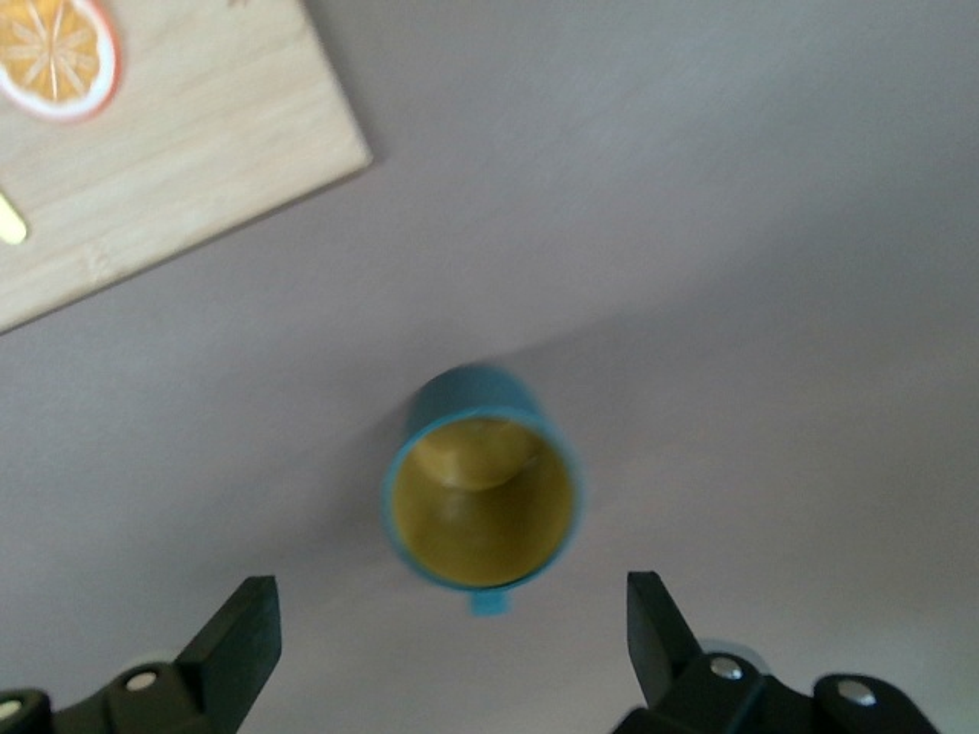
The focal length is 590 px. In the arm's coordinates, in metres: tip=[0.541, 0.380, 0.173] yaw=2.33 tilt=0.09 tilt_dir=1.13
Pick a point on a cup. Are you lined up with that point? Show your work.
Cup: at (481, 503)
Going straight down, the gripper lands at: (460, 417)
Error right in the picture: about 0.010 m
Error up in the picture: about -0.047 m
Picture right, in the arm's axes = (cos(yaw), sin(yaw)) = (cos(2.33), sin(2.33)) = (-0.688, 0.725)
Picture up, in the arm's axes = (-sin(yaw), cos(yaw)) = (-0.725, -0.688)
Move = error right * picture right + error up * picture up = 0.010 * (-0.688, 0.725) + (-0.047) * (-0.725, -0.688) = (0.027, 0.040) m
New position = tip + move = (0.541, 0.380) + (0.027, 0.040) = (0.568, 0.420) m
Length of the move = sqrt(0.027^2 + 0.040^2) = 0.048 m
Lined up (within 0.02 m)? 0.048 >= 0.02, so no
